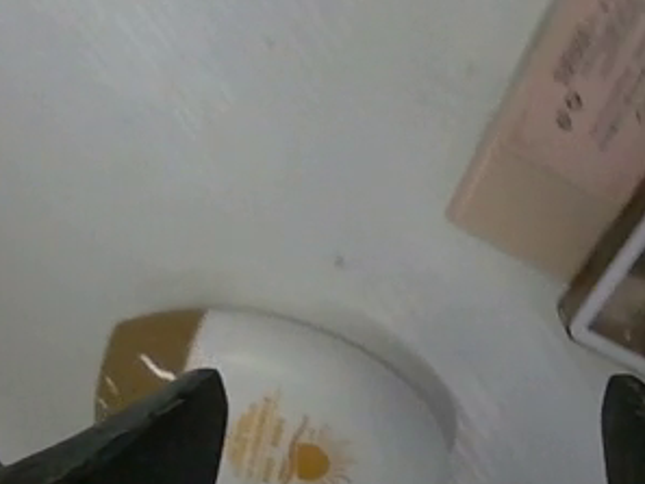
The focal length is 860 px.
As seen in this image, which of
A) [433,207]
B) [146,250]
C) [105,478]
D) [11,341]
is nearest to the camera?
[105,478]

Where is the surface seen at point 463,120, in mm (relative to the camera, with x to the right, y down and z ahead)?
(36, -31, 217)

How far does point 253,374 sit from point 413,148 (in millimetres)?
73

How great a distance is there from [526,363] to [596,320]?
0.109 feet

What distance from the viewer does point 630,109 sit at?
0.642 feet

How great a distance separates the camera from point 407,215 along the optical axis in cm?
22.8

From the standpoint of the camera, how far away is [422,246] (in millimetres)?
230

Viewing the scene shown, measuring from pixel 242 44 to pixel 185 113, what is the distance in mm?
25

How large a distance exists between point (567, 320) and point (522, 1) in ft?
0.26

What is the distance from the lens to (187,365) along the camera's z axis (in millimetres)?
233

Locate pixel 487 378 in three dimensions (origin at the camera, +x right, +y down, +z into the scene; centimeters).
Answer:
(4.6, 3.9, 23.5)

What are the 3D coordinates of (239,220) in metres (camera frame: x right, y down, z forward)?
(-0.022, -0.006, 0.241)

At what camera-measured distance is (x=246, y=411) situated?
230mm

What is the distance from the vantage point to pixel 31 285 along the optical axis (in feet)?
0.87

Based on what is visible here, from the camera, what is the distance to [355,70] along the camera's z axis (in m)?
0.22

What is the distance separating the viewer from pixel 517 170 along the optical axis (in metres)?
0.21

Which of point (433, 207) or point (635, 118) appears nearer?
point (635, 118)

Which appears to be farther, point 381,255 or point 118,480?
point 381,255

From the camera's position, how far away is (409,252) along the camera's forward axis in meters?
0.23

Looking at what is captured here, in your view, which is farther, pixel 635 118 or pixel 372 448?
pixel 372 448

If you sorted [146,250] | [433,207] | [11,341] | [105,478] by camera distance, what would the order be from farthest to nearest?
[11,341] → [146,250] → [433,207] → [105,478]

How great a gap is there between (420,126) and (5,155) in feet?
0.39
